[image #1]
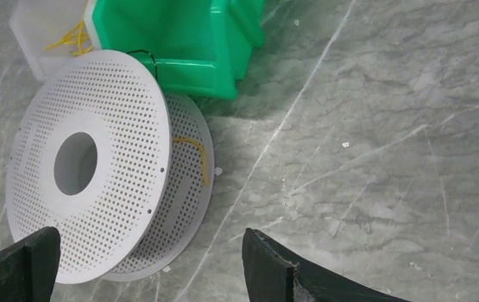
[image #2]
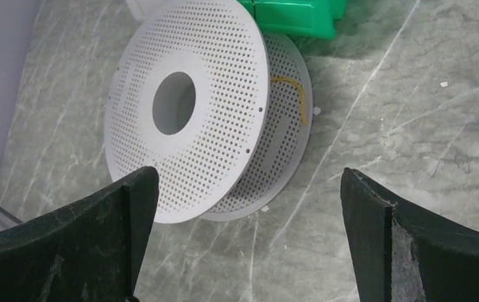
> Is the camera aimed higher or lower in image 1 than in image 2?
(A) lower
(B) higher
B
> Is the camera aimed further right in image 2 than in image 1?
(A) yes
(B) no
B
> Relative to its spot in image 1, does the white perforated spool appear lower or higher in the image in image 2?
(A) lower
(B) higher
B
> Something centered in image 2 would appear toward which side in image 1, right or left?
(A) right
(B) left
B
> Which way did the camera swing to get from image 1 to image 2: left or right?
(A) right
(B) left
B
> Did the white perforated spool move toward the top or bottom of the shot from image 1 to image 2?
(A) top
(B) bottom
A
